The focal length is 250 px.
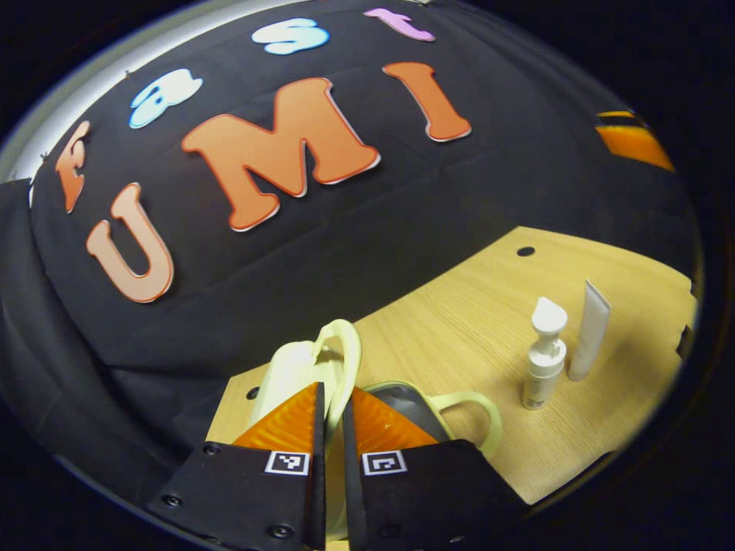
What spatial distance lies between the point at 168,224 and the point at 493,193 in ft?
2.92

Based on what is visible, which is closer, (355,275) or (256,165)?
(256,165)

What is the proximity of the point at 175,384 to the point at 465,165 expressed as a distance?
1.18 meters

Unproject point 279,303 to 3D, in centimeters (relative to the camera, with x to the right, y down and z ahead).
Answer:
(-22.7, 8.3, 60.5)

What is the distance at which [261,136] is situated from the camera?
419mm

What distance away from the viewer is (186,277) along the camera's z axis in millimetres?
500

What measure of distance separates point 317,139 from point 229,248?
13.83 inches

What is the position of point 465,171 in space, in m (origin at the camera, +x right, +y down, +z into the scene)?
(0.280, -0.322, 0.582)

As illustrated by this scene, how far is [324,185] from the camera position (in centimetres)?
51.0

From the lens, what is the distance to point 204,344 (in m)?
0.59

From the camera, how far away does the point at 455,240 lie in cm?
66.7

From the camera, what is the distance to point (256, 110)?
1.268ft

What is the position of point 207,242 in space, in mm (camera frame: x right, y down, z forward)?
(-372, -93, 484)

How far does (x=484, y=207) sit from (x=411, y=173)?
26.2 cm

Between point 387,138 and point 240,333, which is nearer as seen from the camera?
point 387,138

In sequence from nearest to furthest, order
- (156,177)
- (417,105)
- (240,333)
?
(156,177), (417,105), (240,333)

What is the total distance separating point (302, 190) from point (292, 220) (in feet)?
0.27

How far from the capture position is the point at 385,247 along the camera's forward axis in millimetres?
617

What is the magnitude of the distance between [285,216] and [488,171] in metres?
0.58

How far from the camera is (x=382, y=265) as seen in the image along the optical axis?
25.08 inches

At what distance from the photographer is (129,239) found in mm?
403

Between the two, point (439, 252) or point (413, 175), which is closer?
point (413, 175)

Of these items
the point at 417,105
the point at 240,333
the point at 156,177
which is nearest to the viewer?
the point at 156,177
